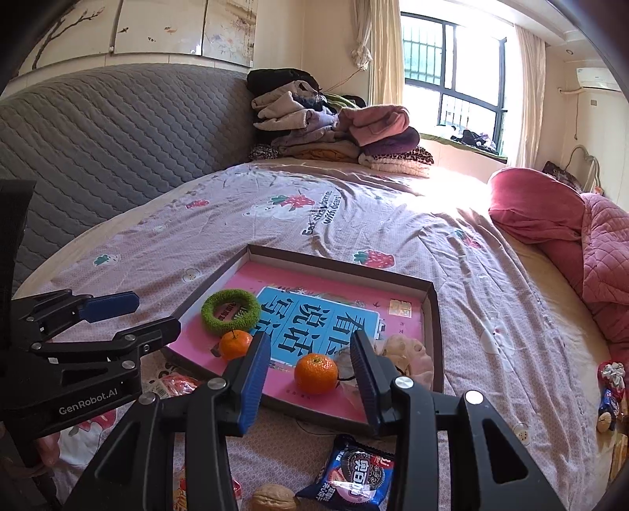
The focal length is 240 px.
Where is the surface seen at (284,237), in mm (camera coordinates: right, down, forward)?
(-54, -74, 467)

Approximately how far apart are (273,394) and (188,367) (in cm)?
9.4

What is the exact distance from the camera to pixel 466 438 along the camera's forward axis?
4.8cm

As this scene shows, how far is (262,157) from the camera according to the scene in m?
1.19

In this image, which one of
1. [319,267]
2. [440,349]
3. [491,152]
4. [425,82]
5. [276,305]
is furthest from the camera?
[425,82]

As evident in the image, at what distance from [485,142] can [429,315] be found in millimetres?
3176

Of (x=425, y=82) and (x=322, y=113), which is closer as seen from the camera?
(x=322, y=113)

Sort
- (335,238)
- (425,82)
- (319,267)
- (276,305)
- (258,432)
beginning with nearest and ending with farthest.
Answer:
(258,432)
(276,305)
(319,267)
(335,238)
(425,82)

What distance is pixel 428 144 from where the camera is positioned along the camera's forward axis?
2.17m

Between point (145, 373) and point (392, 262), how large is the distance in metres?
0.42

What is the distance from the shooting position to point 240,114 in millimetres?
1076

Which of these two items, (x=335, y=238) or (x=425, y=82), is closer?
(x=335, y=238)

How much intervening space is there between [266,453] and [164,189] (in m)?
0.92

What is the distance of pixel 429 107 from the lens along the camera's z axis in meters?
2.35

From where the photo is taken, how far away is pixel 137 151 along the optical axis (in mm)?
593

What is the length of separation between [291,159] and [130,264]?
99.3cm

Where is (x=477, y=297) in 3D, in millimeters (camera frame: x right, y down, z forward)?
(275, 38, 334)

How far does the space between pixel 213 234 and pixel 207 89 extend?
36.45 inches

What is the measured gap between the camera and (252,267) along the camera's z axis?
386mm

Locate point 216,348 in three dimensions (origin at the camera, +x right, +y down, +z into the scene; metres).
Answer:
(-0.110, 0.085, 0.254)

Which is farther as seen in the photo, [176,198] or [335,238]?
[176,198]

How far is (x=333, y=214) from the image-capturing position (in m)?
0.55

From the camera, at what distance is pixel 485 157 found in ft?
6.42
